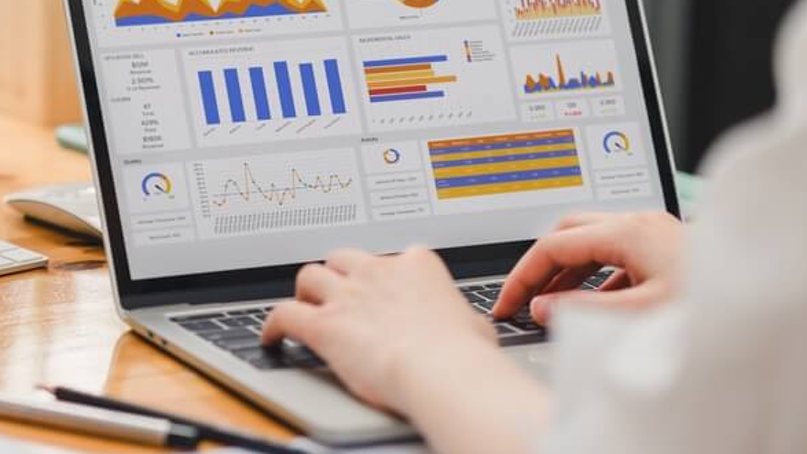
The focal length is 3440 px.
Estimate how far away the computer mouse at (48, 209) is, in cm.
178.4
